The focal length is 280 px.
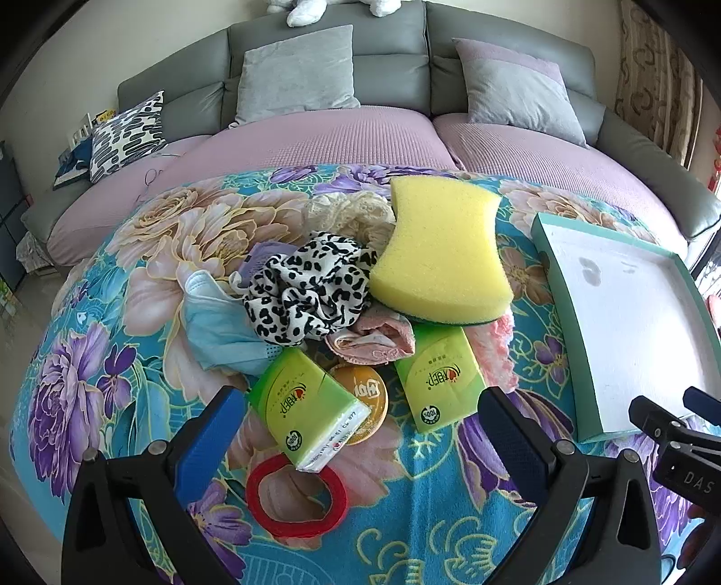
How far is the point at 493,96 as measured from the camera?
53.1 cm

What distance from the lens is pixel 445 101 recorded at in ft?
2.337

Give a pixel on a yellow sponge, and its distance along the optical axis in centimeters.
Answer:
(444, 252), 14.0 centimeters

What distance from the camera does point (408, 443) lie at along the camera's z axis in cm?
15.4

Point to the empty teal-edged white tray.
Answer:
(631,322)

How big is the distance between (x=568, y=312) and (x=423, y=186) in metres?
0.153

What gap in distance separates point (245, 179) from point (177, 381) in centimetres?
32.9

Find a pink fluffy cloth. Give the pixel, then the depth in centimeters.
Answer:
(496,351), 16.3 centimeters

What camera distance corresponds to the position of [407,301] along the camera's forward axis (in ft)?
0.453

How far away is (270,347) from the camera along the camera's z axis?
0.171 m

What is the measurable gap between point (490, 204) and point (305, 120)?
0.621m

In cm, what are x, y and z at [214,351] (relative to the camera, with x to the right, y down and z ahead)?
(-10.1, 2.9, 17.2)

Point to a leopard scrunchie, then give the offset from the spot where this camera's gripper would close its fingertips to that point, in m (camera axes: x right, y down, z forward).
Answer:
(307, 287), offset (-0.026, -0.046, 0.009)

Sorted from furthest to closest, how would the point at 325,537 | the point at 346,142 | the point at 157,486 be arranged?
the point at 346,142
the point at 325,537
the point at 157,486

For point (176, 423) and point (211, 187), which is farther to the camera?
point (211, 187)

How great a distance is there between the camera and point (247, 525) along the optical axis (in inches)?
4.68

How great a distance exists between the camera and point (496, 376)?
0.162 meters

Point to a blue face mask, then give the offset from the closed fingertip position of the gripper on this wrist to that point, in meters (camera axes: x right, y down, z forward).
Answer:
(217, 322), offset (-0.099, -0.026, 0.046)

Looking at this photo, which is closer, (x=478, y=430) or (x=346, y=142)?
(x=478, y=430)

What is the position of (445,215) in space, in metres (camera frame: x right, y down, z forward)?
(0.051, -0.056, 0.151)

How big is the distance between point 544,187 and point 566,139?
1.588 feet

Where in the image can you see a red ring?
(298,499)

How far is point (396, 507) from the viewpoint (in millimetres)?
128
